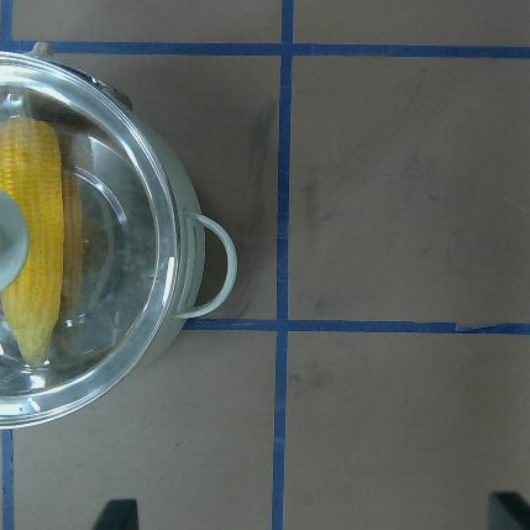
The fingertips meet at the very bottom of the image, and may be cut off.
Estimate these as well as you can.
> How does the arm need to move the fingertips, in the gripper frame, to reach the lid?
Seen from the gripper's frame, the fingertips reach the lid by moving 158 mm to the left, 82 mm up and 189 mm forward.
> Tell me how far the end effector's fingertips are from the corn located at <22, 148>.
The corn located at <22, 148> lies roughly 349 mm from the fingertips.
